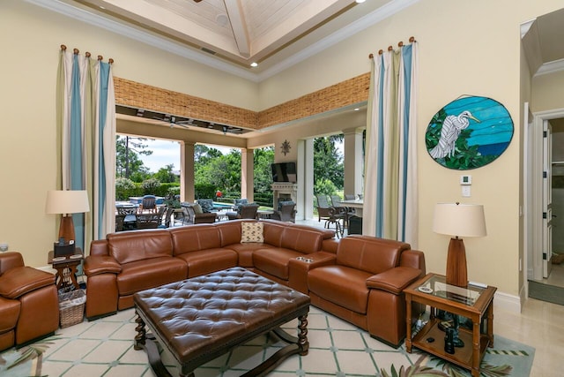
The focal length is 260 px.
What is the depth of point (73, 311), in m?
2.689
